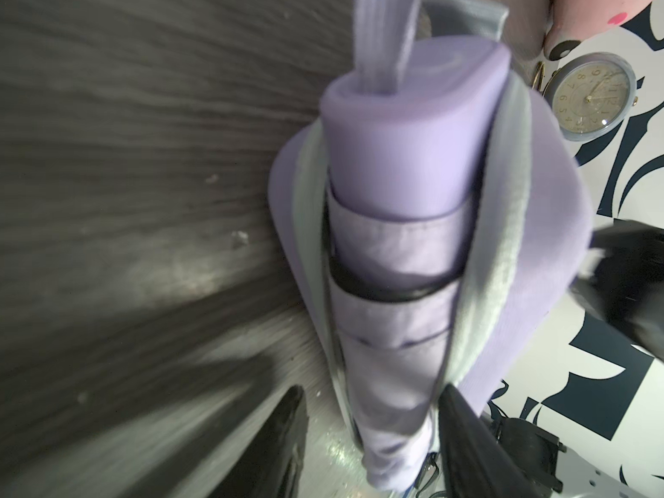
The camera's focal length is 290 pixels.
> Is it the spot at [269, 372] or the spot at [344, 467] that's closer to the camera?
spot at [269, 372]
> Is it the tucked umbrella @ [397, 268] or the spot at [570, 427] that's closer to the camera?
tucked umbrella @ [397, 268]
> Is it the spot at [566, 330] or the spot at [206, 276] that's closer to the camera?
spot at [206, 276]
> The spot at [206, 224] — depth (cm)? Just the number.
6.4
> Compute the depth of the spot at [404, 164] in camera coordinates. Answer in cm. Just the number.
4.8
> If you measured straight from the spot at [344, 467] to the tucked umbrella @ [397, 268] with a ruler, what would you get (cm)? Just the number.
16.6
